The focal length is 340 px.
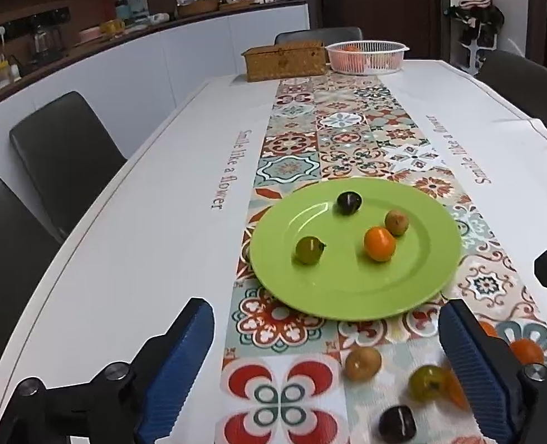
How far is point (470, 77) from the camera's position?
84.3 centimetres

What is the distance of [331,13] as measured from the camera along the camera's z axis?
6.731 ft

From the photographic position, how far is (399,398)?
219 mm

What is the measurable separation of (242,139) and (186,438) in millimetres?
539

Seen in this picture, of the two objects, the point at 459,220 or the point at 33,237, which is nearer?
the point at 459,220

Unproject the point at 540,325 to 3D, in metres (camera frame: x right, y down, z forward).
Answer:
(0.234, 0.097, 0.228)

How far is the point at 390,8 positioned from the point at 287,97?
71.36 inches

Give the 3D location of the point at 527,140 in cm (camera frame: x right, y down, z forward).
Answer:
(47.1, -15.4, 49.9)

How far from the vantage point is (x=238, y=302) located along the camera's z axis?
0.327m

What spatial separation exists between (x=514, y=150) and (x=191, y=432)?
0.615m

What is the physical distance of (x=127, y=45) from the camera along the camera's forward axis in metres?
1.420

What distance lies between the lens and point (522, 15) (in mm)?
1303

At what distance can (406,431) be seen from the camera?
18.2 centimetres

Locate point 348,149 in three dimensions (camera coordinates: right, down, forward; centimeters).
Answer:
(12.3, -11.9, 54.8)

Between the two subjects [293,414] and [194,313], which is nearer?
[194,313]

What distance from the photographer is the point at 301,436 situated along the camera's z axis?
21.2 cm

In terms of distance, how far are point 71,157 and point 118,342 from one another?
869mm

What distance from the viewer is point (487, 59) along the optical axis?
77.6 centimetres

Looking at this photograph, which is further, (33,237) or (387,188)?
(33,237)

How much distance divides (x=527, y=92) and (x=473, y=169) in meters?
0.413

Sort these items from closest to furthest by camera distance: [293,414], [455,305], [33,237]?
[455,305], [293,414], [33,237]

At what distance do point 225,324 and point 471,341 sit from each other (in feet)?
0.837

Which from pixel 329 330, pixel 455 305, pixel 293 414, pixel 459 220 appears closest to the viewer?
pixel 455 305
